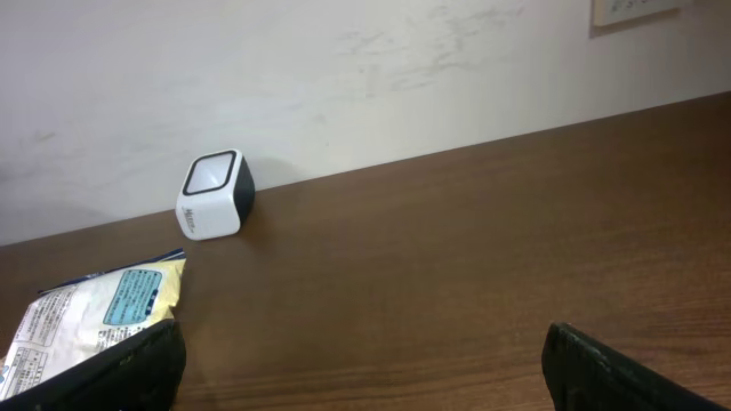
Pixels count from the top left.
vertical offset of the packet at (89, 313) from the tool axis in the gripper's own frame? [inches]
6.2 in down.
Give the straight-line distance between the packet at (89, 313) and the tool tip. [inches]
About 13.7 in.
